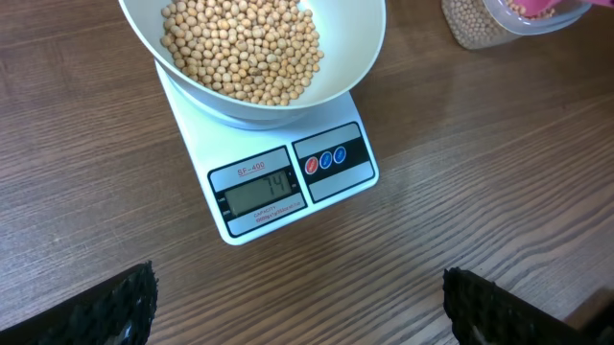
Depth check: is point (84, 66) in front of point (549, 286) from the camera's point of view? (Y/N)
Y
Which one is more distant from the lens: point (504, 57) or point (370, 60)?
point (504, 57)
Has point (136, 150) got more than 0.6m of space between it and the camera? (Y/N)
N
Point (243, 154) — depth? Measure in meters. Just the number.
0.247
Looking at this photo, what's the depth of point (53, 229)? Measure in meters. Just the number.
0.218
